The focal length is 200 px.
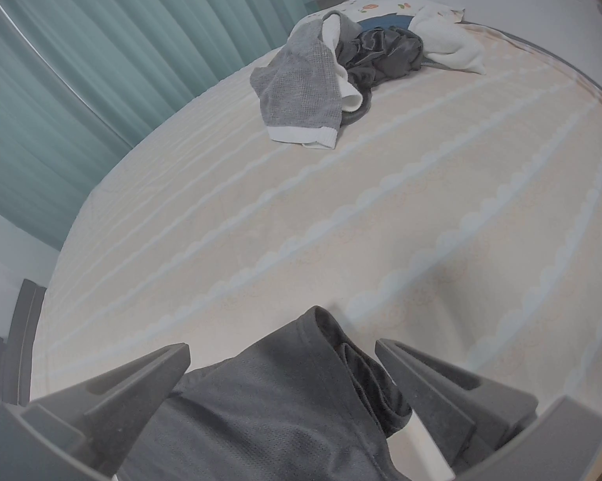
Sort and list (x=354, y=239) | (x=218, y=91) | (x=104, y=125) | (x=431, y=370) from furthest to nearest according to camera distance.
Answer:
1. (x=104, y=125)
2. (x=218, y=91)
3. (x=354, y=239)
4. (x=431, y=370)

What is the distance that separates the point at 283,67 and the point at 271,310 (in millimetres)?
309

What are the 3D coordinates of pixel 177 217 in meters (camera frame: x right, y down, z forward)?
(-0.195, -0.037, 0.284)

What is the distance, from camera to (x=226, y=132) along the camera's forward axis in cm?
38.4

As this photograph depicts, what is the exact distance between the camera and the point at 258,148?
0.982 ft

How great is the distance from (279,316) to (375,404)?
0.312 feet

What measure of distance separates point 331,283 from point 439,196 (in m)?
0.12

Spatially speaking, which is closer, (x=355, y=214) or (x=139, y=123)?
(x=355, y=214)

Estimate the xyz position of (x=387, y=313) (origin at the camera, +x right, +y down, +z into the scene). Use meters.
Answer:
(0.062, 0.051, 0.136)

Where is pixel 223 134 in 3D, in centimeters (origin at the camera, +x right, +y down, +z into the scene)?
(-15.9, -22.7, 38.2)

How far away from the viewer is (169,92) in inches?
38.72

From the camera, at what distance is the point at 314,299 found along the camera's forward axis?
0.518 ft

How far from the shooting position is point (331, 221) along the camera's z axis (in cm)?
18.9

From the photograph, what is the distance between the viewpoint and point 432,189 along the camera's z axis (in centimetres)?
17.0

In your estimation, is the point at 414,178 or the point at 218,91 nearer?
the point at 414,178

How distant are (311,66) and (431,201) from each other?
21.2 cm

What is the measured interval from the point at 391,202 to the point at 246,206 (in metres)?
0.16

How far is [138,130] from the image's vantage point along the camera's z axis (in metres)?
1.06

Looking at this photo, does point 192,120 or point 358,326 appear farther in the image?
point 192,120

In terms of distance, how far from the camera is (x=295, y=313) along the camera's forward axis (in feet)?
0.51

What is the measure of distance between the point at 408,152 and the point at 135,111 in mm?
1633

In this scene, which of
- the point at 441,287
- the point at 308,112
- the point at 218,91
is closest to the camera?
the point at 441,287

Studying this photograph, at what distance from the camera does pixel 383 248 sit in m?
0.16
